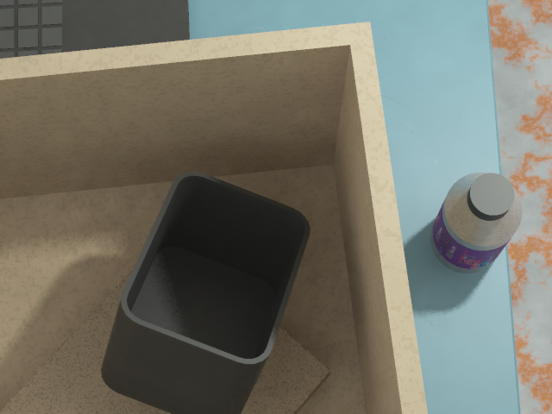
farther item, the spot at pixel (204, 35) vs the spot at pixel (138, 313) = the spot at pixel (204, 35)
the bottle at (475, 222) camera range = 30.9 inches
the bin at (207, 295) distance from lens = 32.4 inches
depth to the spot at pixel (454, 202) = 31.4 inches
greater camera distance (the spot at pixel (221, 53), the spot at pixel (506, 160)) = the spot at pixel (506, 160)
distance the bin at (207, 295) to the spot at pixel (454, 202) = 7.4 inches
